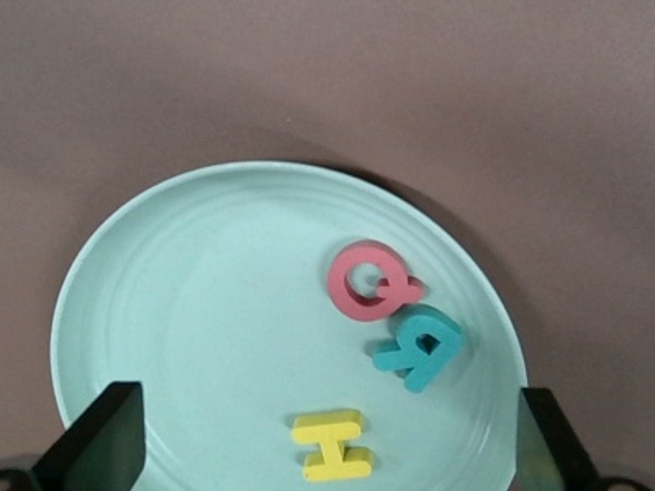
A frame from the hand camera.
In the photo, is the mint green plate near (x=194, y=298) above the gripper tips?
Yes.
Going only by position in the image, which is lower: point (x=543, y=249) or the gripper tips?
The gripper tips.
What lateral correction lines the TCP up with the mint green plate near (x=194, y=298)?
6.8 cm to the left.
